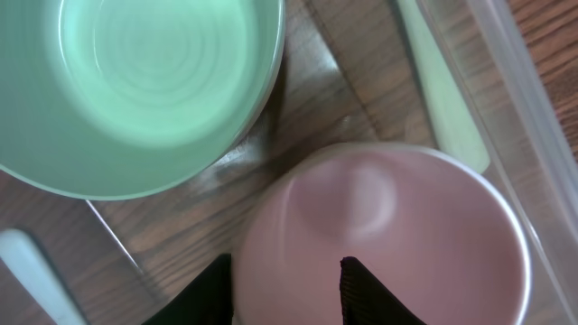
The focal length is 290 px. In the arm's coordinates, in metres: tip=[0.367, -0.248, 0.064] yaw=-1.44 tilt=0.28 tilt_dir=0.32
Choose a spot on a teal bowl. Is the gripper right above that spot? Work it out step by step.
Teal bowl: at (137, 77)
Spot straight below the gripper: (294, 207)
Offset right in the image ≈ -0.073 m
Offset up in the image ≈ 0.064 m
Image right, in the arm's axes = (cos(yaw), sin(yaw)) = (cos(-1.44), sin(-1.44)) = (0.130, -0.991)
Image up, in the arm's axes = (-sin(yaw), cos(yaw)) = (0.991, 0.130)
Move = offset right × image right + offset up × image up = -0.073 × (0.130, -0.991) + 0.064 × (0.991, 0.130) = (0.054, 0.081) m
Goal = tip + move = (0.367, -0.248) + (0.054, 0.081) = (0.421, -0.167) m
Length of the move = √(0.054² + 0.081²) = 0.097 m
Lined up (within 0.02 m)? 0.097 ≥ 0.02, so no
